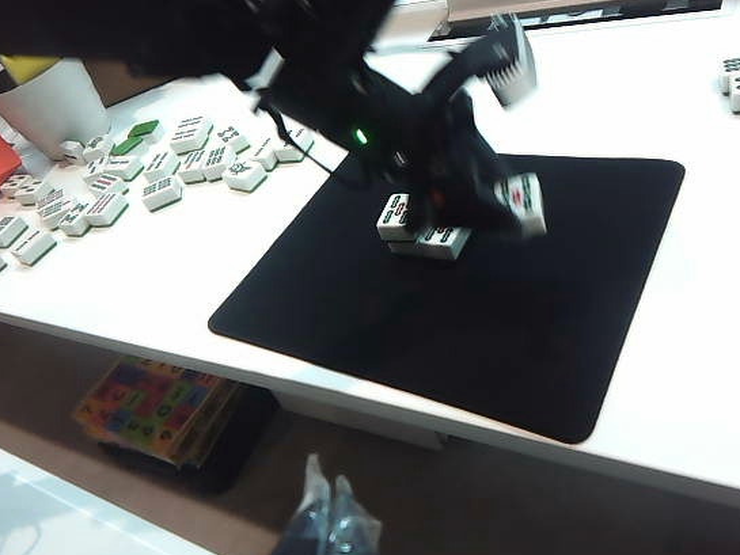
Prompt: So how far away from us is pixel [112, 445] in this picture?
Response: 1522 mm.

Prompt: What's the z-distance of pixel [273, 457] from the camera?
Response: 1426 mm.

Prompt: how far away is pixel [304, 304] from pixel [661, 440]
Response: 313 mm.

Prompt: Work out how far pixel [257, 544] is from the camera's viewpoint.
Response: 1289 mm.

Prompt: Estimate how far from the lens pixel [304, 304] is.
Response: 565 mm.

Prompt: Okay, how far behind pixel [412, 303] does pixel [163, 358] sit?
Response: 85 mm.

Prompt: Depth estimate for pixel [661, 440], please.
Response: 374 mm.

